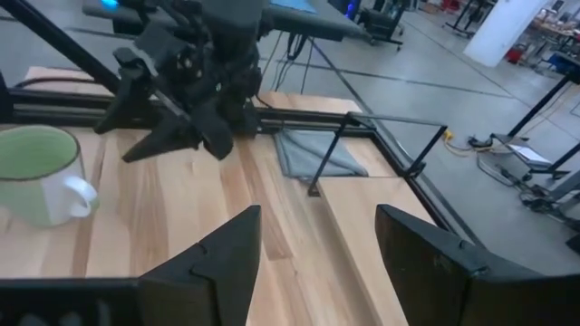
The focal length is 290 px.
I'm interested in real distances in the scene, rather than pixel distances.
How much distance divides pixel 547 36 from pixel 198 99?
7.02 m

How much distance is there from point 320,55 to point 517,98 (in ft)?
11.55

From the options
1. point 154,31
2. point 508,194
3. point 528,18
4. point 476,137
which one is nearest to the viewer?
point 154,31

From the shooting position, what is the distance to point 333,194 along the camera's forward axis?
494mm

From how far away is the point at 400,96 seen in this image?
3.42m

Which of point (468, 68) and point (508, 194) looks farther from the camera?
point (468, 68)

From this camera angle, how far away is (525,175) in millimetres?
2762

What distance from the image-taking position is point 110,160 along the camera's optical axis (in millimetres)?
462

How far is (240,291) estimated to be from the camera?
0.08 metres

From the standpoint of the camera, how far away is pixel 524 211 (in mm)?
2373

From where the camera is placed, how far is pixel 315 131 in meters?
0.67

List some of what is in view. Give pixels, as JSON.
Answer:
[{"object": "green mug", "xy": [36, 172]}]

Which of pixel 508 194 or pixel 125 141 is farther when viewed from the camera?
pixel 508 194

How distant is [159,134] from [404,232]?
302 mm

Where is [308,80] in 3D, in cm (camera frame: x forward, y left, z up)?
(303.3, -18.5, 87.2)

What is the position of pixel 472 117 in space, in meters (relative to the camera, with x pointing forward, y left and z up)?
(3.577, -2.236, 0.581)

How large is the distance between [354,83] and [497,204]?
182.4 centimetres

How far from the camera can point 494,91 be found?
181.98 inches
